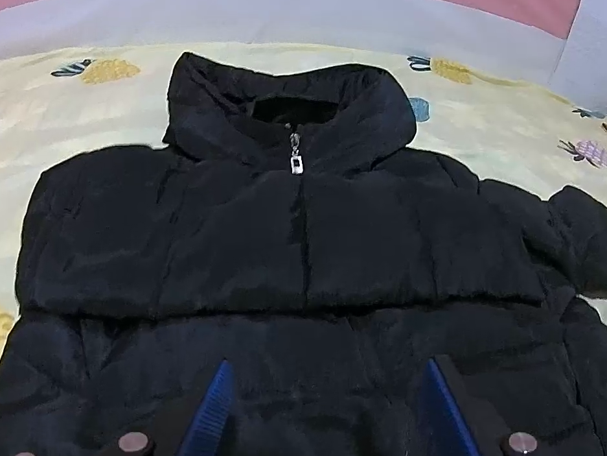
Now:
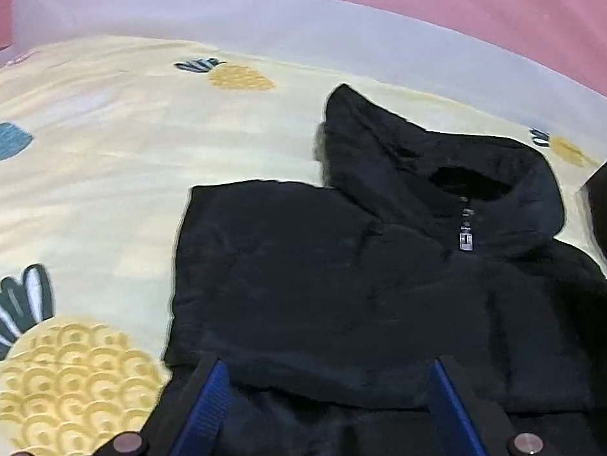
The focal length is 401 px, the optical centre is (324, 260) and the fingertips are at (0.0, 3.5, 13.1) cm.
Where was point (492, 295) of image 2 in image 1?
[300, 201]
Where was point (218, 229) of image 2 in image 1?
[50, 199]
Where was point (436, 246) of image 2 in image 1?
[243, 170]
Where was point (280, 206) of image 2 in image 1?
[100, 168]
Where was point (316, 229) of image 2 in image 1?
[126, 179]
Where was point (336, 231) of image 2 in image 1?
[144, 177]
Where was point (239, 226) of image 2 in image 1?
[65, 192]
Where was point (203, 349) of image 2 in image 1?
[36, 295]
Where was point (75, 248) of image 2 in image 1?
out of view
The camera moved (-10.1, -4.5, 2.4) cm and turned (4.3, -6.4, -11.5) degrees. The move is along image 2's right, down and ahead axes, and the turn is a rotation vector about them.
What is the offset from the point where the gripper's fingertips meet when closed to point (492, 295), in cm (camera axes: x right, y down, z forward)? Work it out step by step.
Match in image 1: (300, 201)
Lens distortion: too large to triangulate
Depth by eye: about 27.3 cm
Right of the camera: about 12.3 cm
Down from the camera: about 2.6 cm
From the fingertips = (right, down, depth) - fingertips = (12.3, 2.6, 27.3) - (0.0, 3.5, 13.1) = (12.3, -0.9, 14.2) cm
Between the fingers? no
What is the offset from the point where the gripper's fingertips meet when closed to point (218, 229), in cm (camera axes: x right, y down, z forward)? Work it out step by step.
Match in image 1: (50, 199)
Lens distortion: too large to triangulate
Depth by eye: about 25.6 cm
Right of the camera = (x - centre x) * depth / focal length = (218 - 324) * 25.6 / 401 = -6.8 cm
Down from the camera = (y - centre y) * depth / focal length = (229 - 260) * 25.6 / 401 = -2.0 cm
From the fingertips = (right, down, depth) - fingertips = (-6.8, -2.0, 25.6) - (0.0, 3.5, 13.1) = (-6.8, -5.5, 12.5) cm
Between the fingers? no
